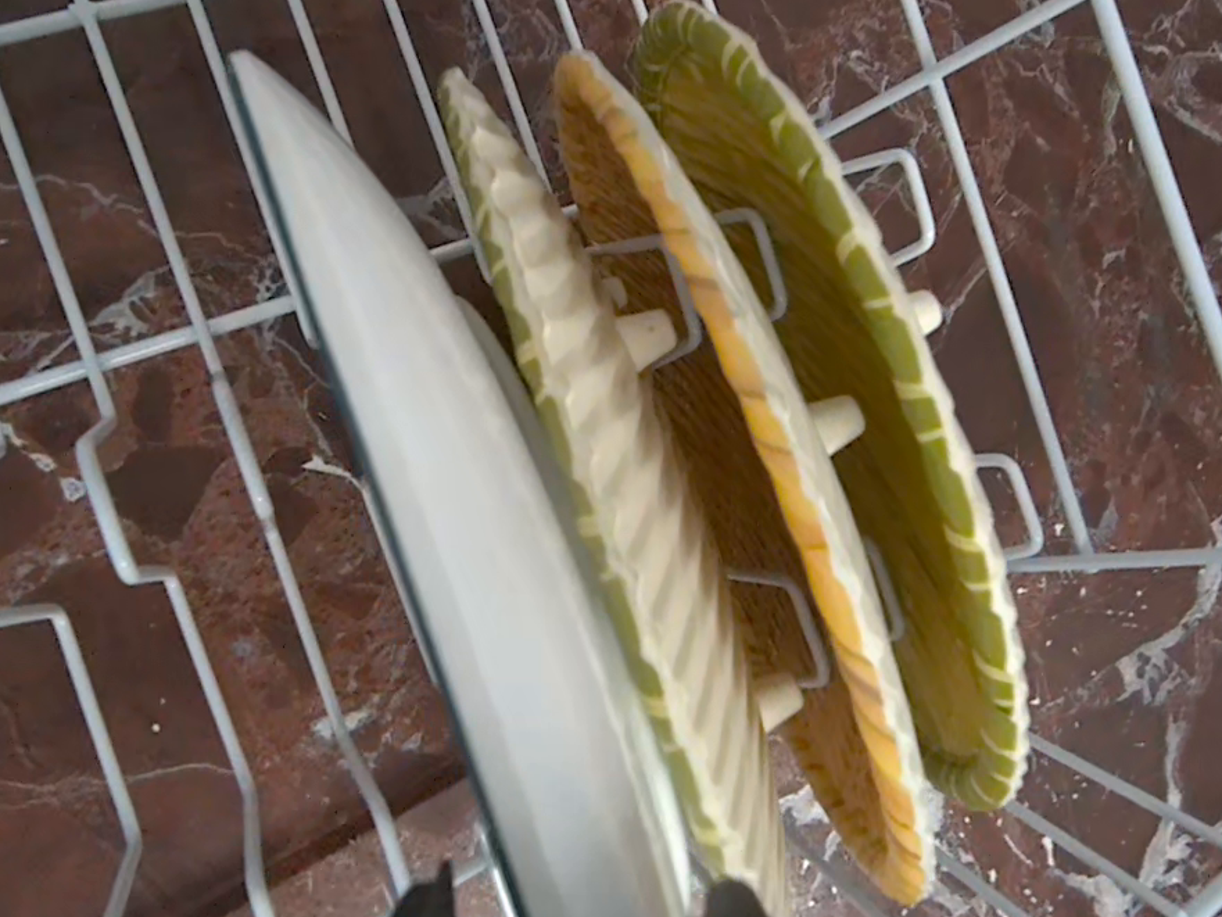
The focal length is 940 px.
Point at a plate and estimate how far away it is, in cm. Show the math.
Position in the image: (746, 142)
Edge pixels: (698, 5), (1023, 767)
Size in the image = sqrt((1023 - 698)^2 + (767 - 5)^2) = 828 px
Actual size ≈ 13.9 cm
Distance from the camera = focal length * actual size / size in the image = 940 * 13.9 / 828 = 15.8 cm
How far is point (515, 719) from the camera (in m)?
0.09
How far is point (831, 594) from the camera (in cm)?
12.8
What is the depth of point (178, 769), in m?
0.24
